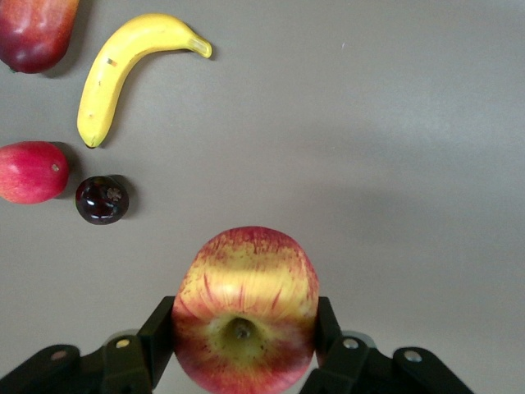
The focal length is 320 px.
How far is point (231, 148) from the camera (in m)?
0.41
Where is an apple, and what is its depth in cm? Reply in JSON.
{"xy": [245, 309], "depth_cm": 12.3}
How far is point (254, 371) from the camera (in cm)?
13.0
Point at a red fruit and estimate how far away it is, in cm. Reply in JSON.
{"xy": [32, 172], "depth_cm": 35.0}
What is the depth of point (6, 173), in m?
0.34
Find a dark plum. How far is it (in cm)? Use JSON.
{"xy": [102, 200], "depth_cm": 37.3}
